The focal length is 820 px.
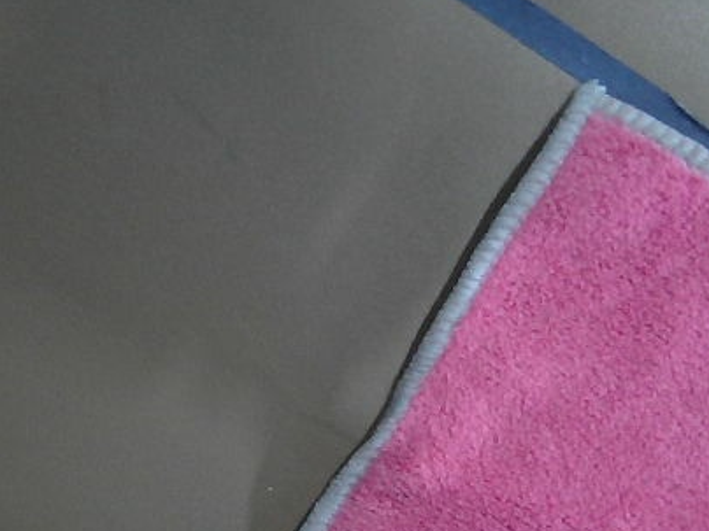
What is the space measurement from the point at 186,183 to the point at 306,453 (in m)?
0.077

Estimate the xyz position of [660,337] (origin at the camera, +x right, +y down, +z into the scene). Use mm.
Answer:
(81, 19, 217)

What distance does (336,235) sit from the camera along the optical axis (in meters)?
0.212

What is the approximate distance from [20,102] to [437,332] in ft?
0.392

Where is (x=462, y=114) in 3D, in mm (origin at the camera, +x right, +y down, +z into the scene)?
(28, -39, 214)

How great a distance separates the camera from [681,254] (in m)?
0.217

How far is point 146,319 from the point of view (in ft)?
0.681

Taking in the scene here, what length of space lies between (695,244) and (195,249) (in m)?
0.130

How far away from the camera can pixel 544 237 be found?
212 millimetres

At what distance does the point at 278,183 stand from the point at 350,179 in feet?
0.060

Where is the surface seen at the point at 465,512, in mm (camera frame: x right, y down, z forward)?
(30, 66, 214)

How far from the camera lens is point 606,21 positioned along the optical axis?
216 mm

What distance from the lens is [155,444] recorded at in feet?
0.686

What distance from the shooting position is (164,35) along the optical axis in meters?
0.206

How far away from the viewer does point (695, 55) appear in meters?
0.219

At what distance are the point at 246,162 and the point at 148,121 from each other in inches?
1.03

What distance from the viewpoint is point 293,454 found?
0.213 metres

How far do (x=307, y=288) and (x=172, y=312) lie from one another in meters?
0.035
